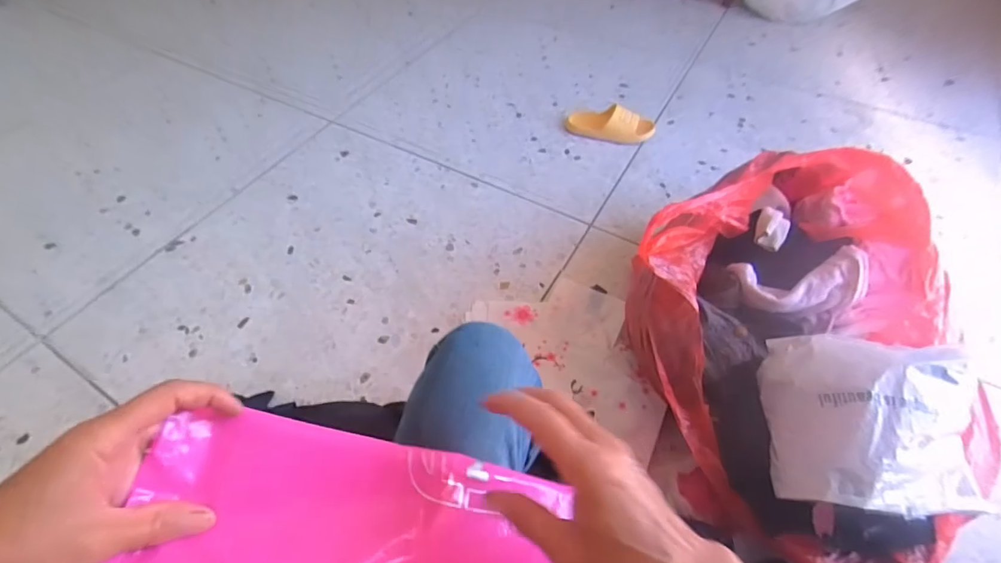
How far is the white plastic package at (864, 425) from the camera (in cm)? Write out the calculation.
Opposite edges: (758, 387), (978, 387)
Real size parallel to the image plane ~ 28.6 cm
Size in the image = 978 - 758 = 220 px
Focal length ~ 450 px
Depth = focal length * real size / size in the image = 450 * 28.6 / 220 = 58.5 cm
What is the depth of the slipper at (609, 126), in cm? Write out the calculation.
Opposite edges: (567, 115), (654, 133)
Real size parallel to the image plane ~ 26.7 cm
Size in the image = sqrt((654 - 567)**2 + (133 - 115)**2) = 89 px
Depth = focal length * real size / size in the image = 450 * 26.7 / 89 = 135.0 cm
